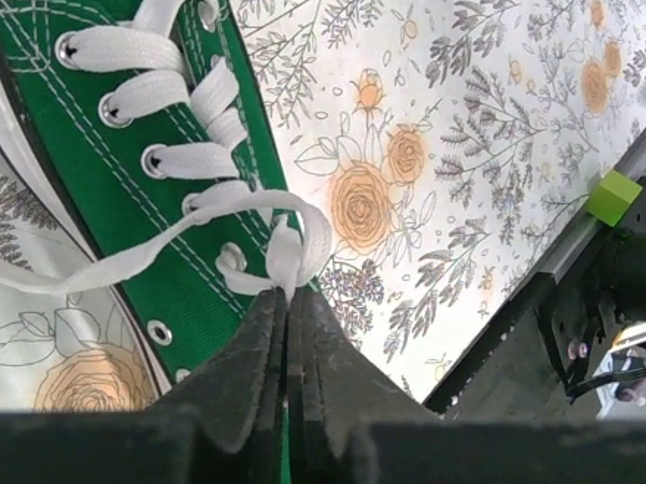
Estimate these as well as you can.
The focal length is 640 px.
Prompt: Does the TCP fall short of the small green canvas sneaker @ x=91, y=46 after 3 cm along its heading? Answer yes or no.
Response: Yes.

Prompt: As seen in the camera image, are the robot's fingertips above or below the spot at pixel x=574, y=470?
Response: Above.

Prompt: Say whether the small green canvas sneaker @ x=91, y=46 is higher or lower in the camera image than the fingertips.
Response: Higher.

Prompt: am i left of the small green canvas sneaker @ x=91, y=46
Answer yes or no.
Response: No.

